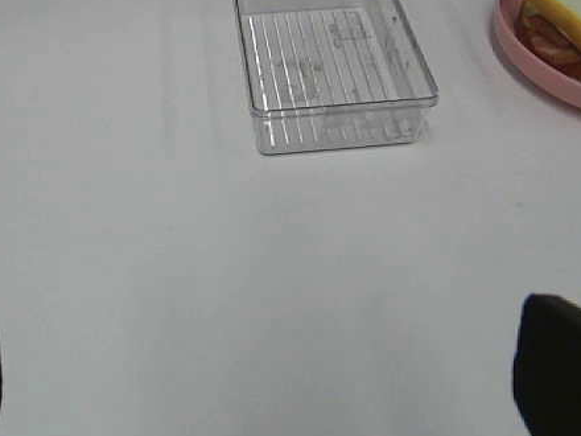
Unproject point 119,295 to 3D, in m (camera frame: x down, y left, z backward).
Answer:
(0.048, 0.106, -0.405)

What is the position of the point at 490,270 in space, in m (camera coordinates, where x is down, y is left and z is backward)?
(0.033, -0.128, -0.430)

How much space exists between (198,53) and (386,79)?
16.0 centimetres

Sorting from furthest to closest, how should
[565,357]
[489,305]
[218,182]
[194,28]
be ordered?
[194,28] > [218,182] > [489,305] > [565,357]

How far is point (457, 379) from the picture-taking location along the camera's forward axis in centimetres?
38.5

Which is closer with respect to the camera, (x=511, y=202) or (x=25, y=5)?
(x=511, y=202)

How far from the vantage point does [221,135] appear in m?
0.492

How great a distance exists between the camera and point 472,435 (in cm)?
36.6

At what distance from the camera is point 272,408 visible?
36.8 cm

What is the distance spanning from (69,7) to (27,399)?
36.8 cm

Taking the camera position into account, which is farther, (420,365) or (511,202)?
(511,202)

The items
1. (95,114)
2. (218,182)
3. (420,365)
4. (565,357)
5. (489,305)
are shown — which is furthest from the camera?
(95,114)

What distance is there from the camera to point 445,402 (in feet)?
1.234

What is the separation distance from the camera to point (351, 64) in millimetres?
547

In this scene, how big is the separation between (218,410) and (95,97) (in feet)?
0.898

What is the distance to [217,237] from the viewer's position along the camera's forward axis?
435 mm

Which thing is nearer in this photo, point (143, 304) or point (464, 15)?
point (143, 304)

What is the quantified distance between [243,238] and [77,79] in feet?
0.688

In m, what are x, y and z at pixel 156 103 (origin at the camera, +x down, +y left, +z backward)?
(-0.091, 0.107, -0.509)

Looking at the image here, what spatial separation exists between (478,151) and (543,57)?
107mm

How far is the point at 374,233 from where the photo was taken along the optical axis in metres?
0.444

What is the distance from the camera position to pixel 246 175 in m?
0.469

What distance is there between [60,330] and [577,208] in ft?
1.154
